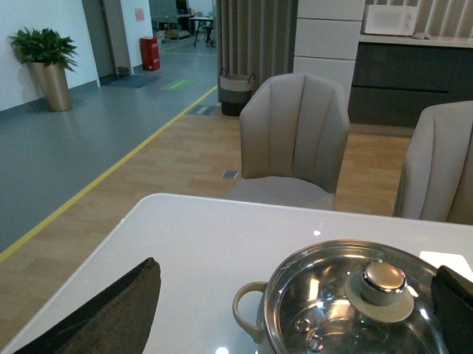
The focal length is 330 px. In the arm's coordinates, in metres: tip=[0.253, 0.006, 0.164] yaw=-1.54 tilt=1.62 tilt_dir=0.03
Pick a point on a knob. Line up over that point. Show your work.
Knob: at (382, 280)
Spot straight below the gripper: below the picture
Gap right in the picture ≈ 0.110 m
Gap up in the picture ≈ 0.170 m
Picture right, in the arm's axes = (cos(yaw), sin(yaw)) = (cos(-1.54), sin(-1.54)) = (0.031, -1.000)
Picture up, in the arm's axes = (-sin(yaw), cos(yaw)) = (1.000, 0.031)
Move = gap right · picture right + gap up · picture up = 0.110 · (0.031, -1.000) + 0.170 · (1.000, 0.031) = (0.173, -0.105) m
New position = tip + move = (0.253, 0.006) + (0.173, -0.105) = (0.426, -0.099) m
Length of the move = √(0.173² + (-0.105)²) = 0.202 m
Lined up before the move (within 0.02 m)? 0.202 ≥ 0.02, so no
